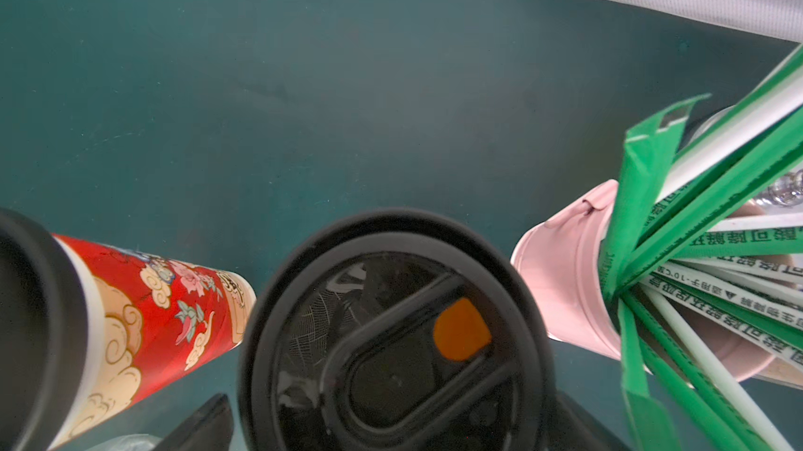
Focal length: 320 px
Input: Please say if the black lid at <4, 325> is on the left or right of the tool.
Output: Left.
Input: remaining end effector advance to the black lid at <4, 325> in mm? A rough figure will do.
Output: 5 millimeters.
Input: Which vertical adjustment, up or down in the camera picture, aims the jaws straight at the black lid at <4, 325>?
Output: Up.
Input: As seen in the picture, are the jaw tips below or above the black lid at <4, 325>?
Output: Below.
